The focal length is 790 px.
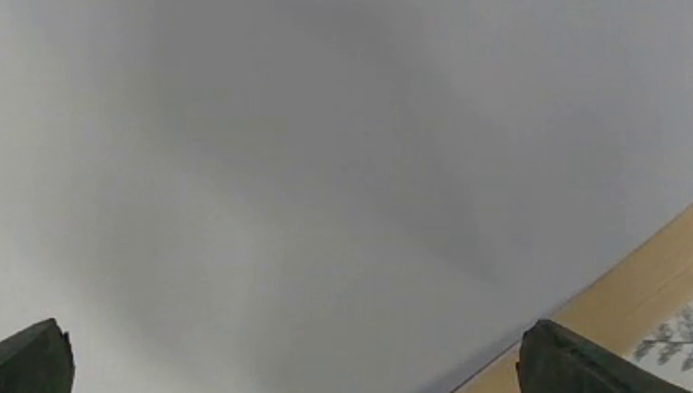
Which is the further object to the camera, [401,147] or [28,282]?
[28,282]

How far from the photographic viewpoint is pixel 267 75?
0.183m

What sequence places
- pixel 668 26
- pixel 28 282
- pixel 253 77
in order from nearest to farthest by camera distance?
pixel 668 26 → pixel 253 77 → pixel 28 282

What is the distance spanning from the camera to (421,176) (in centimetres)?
18.1

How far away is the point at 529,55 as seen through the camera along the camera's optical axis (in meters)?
0.170

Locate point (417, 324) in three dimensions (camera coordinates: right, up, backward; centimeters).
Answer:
(1.7, -3.1, -19.0)

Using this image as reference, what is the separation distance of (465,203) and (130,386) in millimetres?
105

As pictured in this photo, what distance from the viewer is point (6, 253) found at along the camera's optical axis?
212mm

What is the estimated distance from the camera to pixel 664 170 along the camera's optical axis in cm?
17.0

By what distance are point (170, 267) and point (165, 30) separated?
59mm

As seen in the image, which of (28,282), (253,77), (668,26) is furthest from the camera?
(28,282)

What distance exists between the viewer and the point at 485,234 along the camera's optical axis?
0.595 feet

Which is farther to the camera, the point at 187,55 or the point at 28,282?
the point at 28,282

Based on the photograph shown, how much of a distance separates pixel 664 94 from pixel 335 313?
0.088 metres

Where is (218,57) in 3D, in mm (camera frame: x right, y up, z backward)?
(-30, 32, -185)

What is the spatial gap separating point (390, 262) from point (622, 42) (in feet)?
0.225

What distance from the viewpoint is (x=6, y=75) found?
0.198 m

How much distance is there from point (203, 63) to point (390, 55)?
0.145ft

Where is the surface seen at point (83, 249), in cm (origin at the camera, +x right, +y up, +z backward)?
(-7.0, -1.4, -20.6)

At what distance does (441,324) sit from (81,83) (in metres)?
0.106

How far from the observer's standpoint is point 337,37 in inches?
7.00

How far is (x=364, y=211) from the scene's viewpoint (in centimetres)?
18.6
